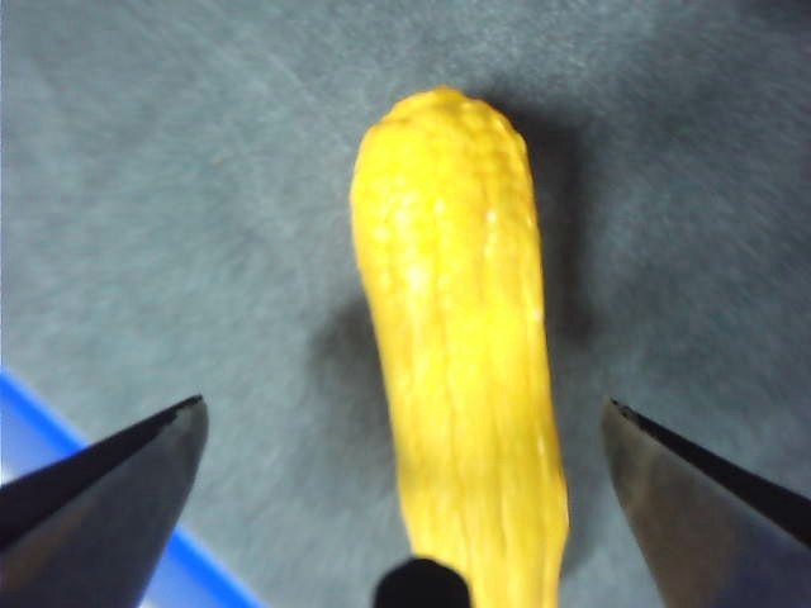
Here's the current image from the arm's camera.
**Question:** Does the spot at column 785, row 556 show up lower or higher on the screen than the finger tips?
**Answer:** Lower

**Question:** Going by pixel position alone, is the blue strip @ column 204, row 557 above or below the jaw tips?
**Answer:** Below

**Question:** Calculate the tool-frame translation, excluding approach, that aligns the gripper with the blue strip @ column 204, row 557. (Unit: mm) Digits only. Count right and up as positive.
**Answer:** -66, -66

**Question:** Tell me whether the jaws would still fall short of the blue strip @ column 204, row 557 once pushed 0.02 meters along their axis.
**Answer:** Yes

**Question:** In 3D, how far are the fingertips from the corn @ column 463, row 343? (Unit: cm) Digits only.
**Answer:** 2.4

